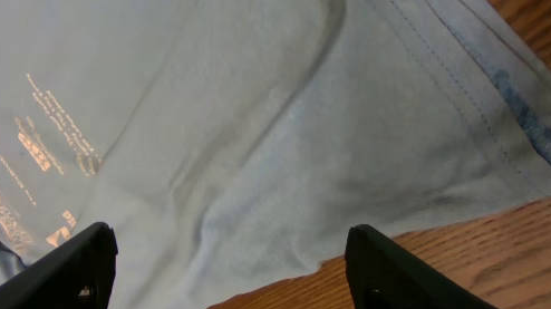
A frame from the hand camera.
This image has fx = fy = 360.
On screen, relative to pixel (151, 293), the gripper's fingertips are higher.
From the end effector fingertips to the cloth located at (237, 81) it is 11.2 centimeters.
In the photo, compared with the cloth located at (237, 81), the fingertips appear lower.
